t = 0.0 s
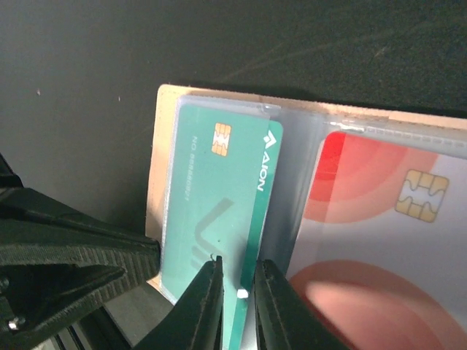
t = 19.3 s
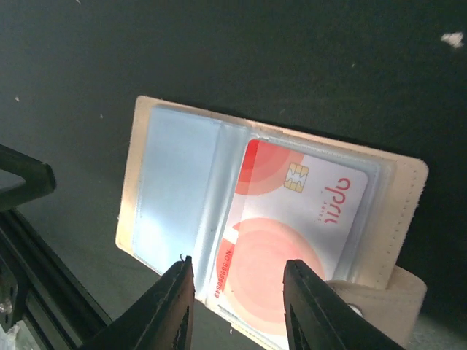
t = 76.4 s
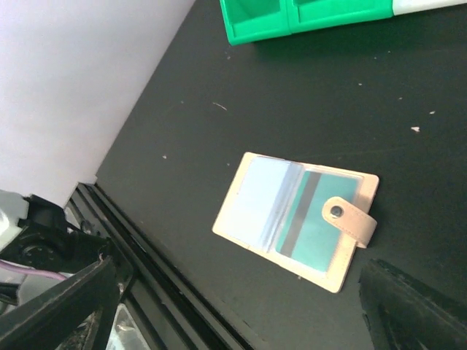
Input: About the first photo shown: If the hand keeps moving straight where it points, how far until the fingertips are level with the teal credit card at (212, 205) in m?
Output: 0.02 m
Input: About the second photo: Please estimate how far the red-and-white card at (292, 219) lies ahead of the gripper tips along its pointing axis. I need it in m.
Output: 0.03 m
